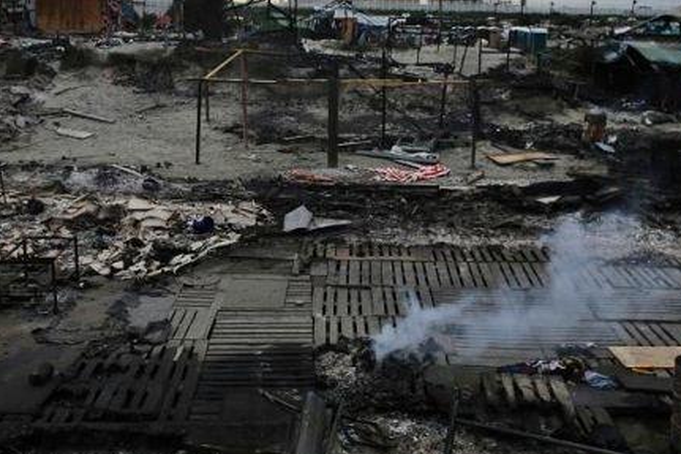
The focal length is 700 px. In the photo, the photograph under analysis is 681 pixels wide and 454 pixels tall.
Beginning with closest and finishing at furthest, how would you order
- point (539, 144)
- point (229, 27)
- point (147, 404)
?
1. point (147, 404)
2. point (539, 144)
3. point (229, 27)

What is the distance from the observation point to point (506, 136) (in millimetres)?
17422

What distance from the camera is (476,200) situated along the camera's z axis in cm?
1204

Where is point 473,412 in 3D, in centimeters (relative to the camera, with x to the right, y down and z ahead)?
(110, 153, 592)

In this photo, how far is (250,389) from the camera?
6.20 m

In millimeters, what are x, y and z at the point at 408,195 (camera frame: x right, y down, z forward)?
(1180, -558, 12228)

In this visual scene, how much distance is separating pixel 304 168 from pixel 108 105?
941 centimetres

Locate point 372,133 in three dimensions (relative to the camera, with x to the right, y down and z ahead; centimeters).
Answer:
(81, -241, 1793)

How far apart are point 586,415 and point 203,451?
3.12m

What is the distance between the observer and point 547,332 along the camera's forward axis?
7415 mm

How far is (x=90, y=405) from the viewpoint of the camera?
5853mm

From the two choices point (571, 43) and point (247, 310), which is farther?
point (571, 43)

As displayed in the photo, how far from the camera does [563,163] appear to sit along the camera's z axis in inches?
596

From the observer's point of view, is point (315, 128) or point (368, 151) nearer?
point (368, 151)

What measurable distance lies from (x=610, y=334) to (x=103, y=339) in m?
5.23

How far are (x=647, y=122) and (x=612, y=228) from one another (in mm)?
11017

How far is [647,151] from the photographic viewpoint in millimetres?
15767

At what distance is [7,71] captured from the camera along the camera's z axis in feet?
77.1

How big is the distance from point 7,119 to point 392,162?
9917 mm

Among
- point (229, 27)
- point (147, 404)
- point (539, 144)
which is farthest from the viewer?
point (229, 27)

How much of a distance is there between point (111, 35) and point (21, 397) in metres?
33.5

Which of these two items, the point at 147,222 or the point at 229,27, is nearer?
the point at 147,222

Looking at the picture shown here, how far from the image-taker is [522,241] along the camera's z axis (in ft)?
33.6
